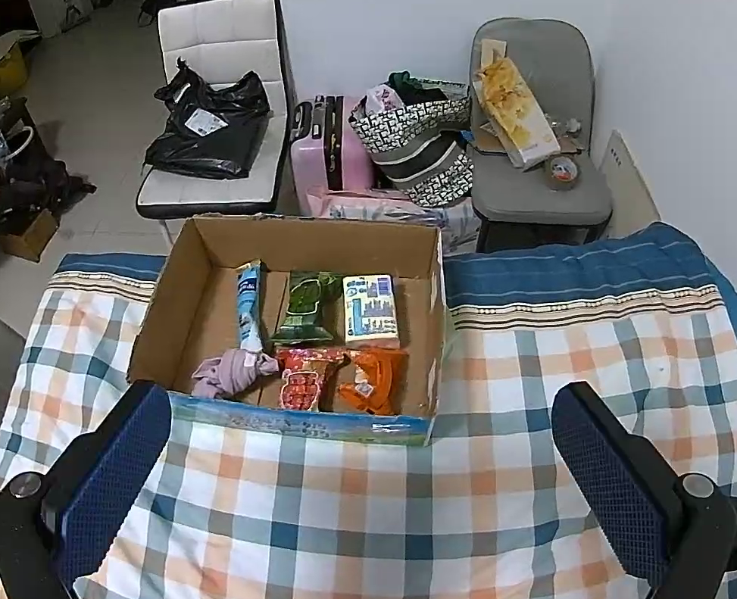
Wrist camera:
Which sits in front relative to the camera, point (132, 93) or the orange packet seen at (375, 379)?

orange packet seen at (375, 379)

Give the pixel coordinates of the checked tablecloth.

(401, 556)

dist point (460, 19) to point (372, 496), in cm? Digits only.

123.1

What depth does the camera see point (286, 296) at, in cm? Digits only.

64.3

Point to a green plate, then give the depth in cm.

Not in this picture.

